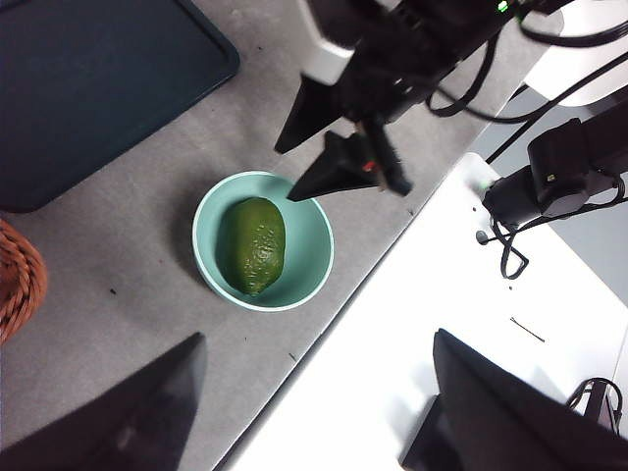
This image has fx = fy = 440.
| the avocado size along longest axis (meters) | 0.08 |
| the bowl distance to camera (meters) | 0.41 |
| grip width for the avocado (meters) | 0.06 |
